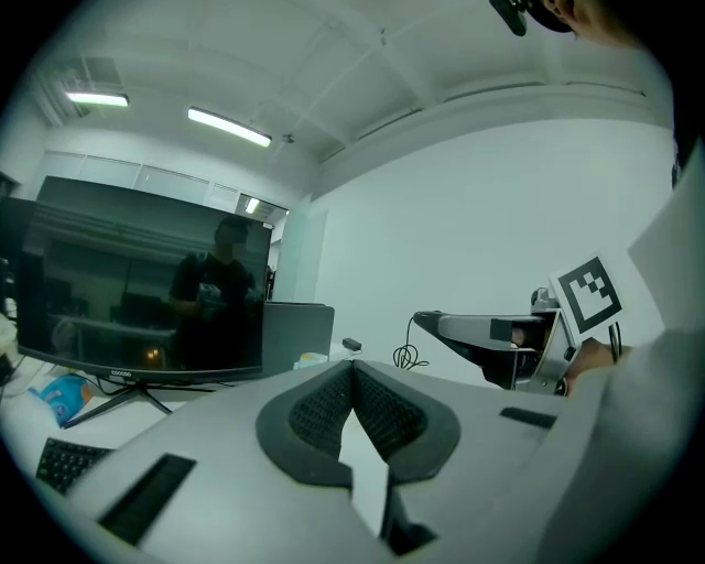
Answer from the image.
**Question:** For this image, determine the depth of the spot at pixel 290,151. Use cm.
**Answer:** Approximately 301.5 cm

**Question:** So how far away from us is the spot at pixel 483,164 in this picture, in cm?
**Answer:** Approximately 108.3 cm

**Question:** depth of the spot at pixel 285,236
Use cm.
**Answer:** Approximately 287.4 cm

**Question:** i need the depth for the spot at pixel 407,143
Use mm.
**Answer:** Approximately 2039 mm

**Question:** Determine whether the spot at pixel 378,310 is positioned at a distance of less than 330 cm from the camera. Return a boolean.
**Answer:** True

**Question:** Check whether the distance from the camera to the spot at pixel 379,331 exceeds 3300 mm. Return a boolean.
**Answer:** False

